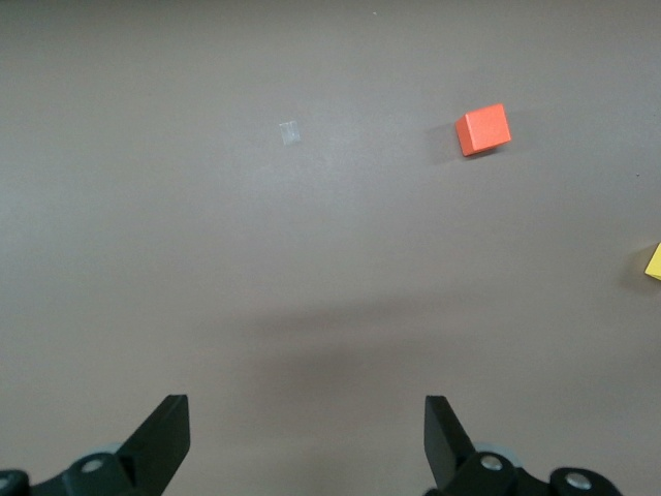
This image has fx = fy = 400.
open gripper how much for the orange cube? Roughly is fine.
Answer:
6 cm
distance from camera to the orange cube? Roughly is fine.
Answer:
51 cm
